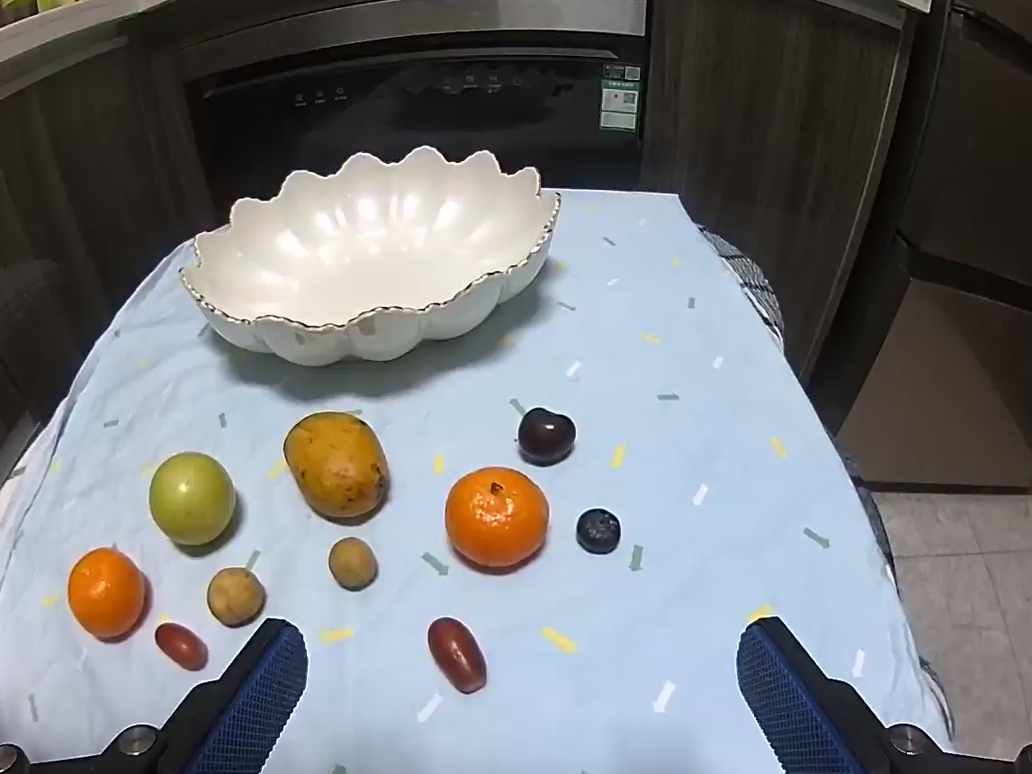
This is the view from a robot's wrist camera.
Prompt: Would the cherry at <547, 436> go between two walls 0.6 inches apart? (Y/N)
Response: N

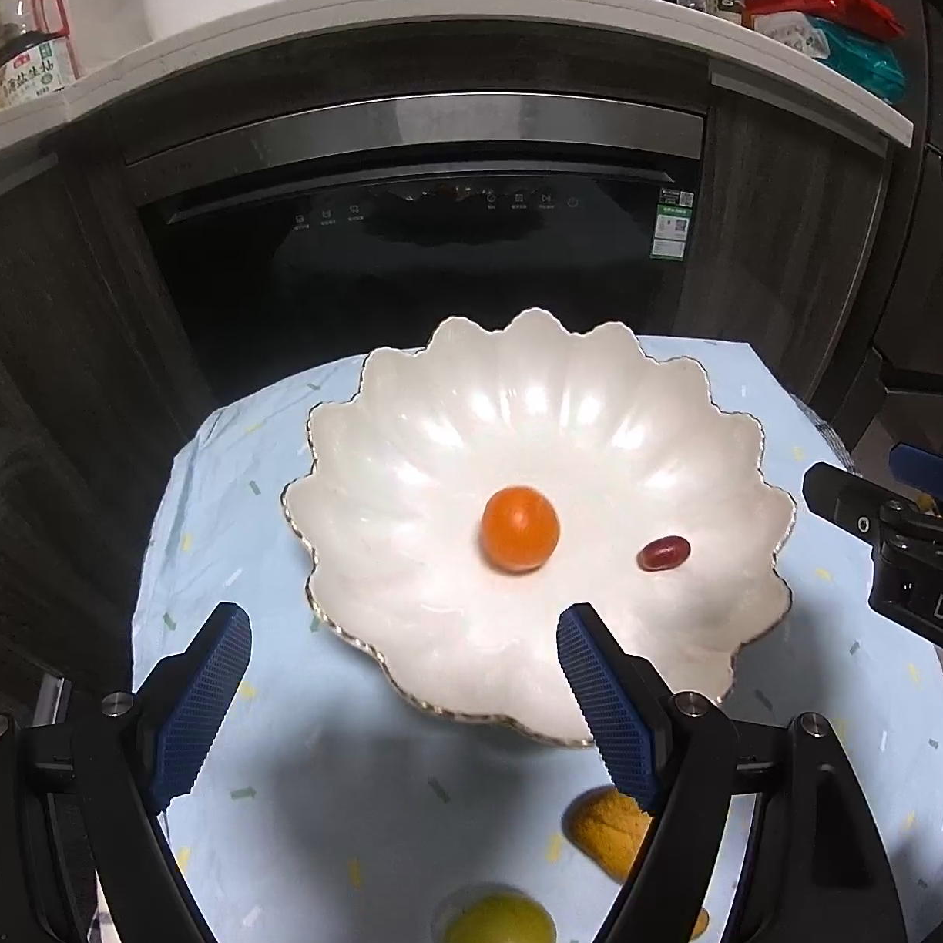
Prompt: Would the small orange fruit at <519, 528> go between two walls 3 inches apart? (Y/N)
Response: Y

